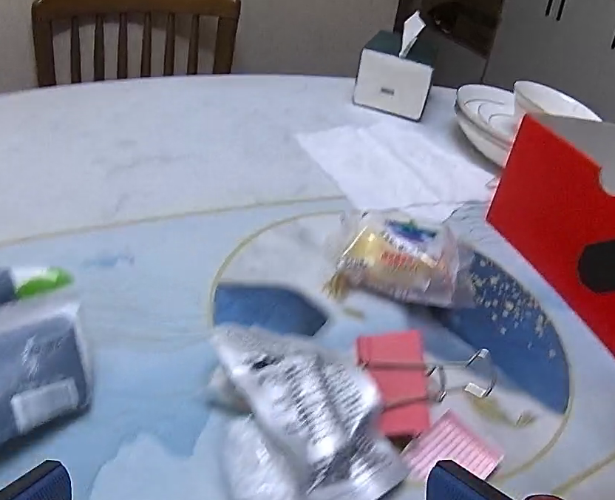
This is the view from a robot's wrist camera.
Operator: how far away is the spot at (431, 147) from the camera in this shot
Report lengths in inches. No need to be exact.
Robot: The spot at (431, 147) lies at roughly 23 inches from the camera.
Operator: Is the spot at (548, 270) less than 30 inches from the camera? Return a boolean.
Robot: true
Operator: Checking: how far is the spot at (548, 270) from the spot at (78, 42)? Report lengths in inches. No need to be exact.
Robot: distance from the spot at (548, 270) to the spot at (78, 42) is roughly 43 inches
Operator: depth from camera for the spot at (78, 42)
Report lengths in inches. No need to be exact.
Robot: The spot at (78, 42) appears at a camera distance of 44 inches.
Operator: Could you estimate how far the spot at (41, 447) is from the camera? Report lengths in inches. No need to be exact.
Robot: The range from the camera to the spot at (41, 447) is 9 inches.
